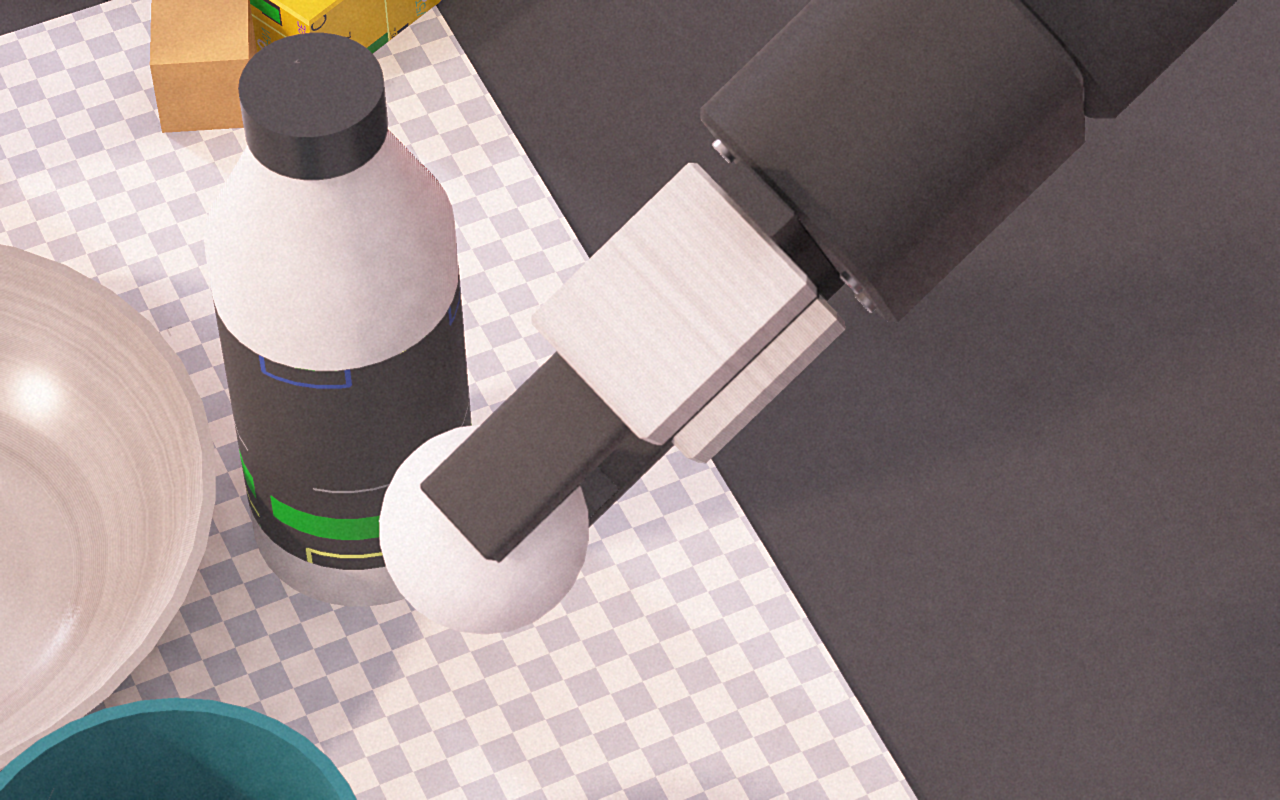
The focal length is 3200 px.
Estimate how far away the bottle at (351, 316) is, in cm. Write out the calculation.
Physical span ≈ 5.3 cm
Edges: (220, 338), (461, 299)
Span in the image = sqrt((461 - 220)^2 + (338 - 299)^2) = 244 px
Depth = focal length * physical span / span in the image = 3200 * 5.3 / 244 = 69.5 cm
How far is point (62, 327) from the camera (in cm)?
77.9
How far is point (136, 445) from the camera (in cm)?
76.5
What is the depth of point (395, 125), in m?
0.857
